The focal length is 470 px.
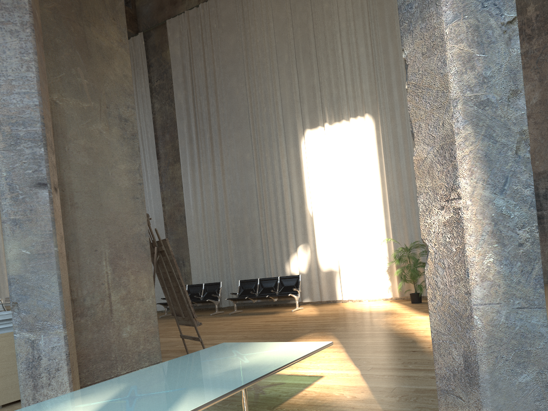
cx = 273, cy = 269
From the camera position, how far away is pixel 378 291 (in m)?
11.2

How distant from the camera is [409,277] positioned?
35.6 ft

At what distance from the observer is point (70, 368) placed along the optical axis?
10.5 ft

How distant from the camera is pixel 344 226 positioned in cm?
1155

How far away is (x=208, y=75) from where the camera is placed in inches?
525

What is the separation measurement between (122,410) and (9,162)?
2.00 meters

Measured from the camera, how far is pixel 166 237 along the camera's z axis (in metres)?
14.7

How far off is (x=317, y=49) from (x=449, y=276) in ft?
36.6

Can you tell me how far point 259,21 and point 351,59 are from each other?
9.65ft

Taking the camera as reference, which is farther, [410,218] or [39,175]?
[410,218]

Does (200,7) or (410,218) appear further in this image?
(200,7)

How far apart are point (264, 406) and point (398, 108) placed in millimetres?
8938

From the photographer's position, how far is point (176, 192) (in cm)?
1437

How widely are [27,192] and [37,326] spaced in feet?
2.93

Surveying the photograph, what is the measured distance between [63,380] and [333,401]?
6.49ft

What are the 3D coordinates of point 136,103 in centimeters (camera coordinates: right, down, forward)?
(-430, -520, 1472)

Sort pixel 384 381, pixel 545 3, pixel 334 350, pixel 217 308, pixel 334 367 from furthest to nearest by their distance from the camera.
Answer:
pixel 217 308 > pixel 545 3 > pixel 334 350 > pixel 334 367 > pixel 384 381

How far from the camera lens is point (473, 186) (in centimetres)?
171

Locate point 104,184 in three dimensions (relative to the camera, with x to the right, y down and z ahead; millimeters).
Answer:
(-1636, -816, 4528)

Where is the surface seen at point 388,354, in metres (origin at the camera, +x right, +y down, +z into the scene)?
(1.27, 0.95, 5.21)

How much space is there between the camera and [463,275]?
1.75 meters

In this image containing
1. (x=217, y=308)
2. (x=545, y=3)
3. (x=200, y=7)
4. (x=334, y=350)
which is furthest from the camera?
(x=200, y=7)

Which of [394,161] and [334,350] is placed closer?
[334,350]
